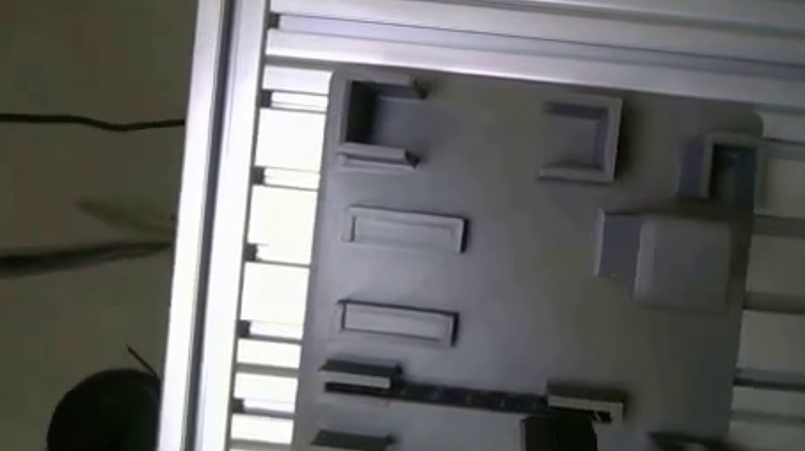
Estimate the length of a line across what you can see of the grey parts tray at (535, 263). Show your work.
Physical size ≈ 21.5 cm
Edges: (313, 267), (740, 311)
Size in the image = √((740 - 313)² + (311 - 267)²) = 429 px
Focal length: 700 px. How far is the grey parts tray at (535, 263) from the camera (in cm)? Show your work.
Distance from the camera = focal length × physical size / size in the image = 700 × 21.5 / 429 = 35.1 cm
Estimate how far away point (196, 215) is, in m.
0.355
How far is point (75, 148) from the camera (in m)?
1.155
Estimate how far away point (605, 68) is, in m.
0.355
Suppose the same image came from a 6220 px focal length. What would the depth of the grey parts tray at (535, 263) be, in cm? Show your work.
Distance from the camera = focal length × physical size / size in the image = 6220 × 21.5 / 429 = 311.7 cm
